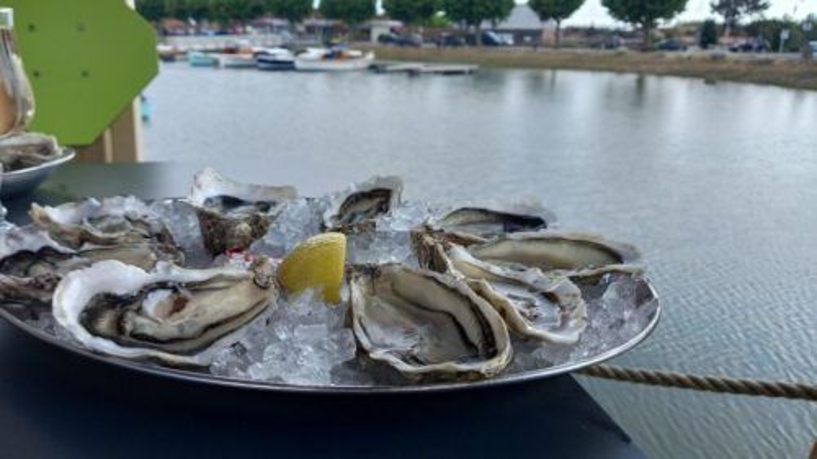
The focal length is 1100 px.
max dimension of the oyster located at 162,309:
10.8cm
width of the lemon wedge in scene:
3.6cm
